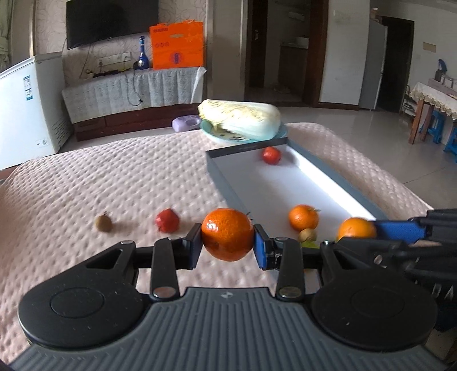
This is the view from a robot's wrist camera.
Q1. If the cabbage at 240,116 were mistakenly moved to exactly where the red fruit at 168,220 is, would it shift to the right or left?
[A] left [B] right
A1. A

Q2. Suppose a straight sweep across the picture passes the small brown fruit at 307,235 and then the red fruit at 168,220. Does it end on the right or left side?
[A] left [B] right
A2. A

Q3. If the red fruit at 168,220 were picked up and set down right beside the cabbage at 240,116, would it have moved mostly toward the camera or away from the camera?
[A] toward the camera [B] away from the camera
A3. B

